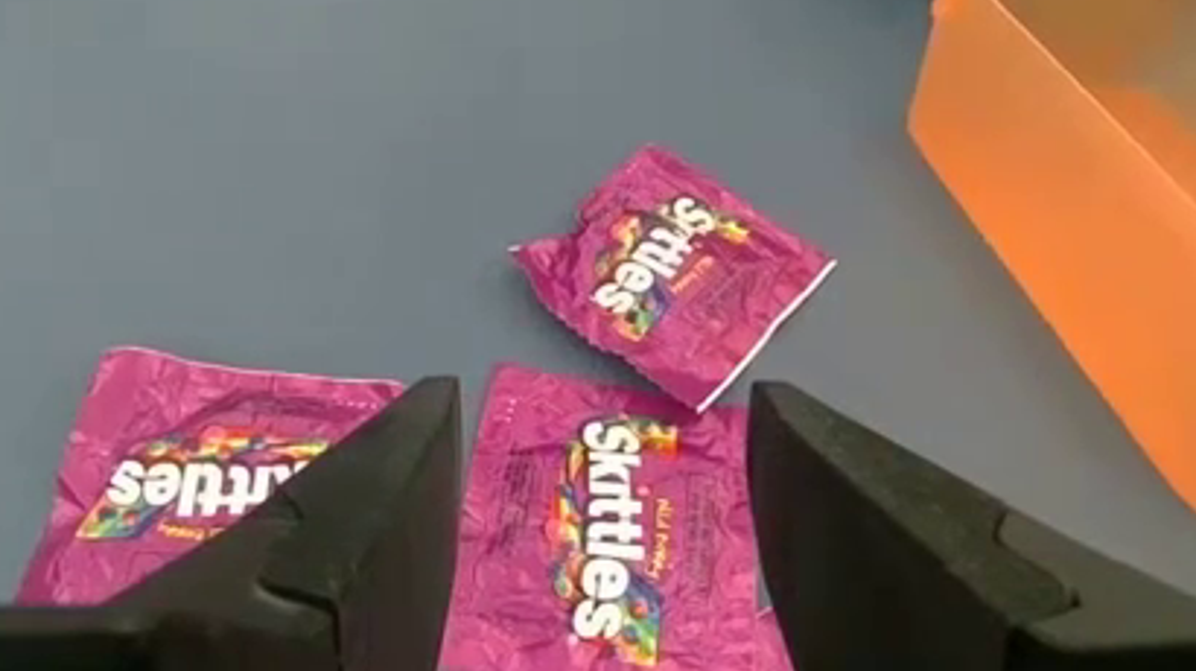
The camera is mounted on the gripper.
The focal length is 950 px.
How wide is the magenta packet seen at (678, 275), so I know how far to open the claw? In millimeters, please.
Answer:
Roughly 67 millimeters
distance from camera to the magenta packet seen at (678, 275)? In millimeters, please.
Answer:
Roughly 275 millimeters
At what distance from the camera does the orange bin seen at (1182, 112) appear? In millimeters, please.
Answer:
Roughly 342 millimeters
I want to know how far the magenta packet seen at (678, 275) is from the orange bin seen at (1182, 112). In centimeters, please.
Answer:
Roughly 21.4 centimeters
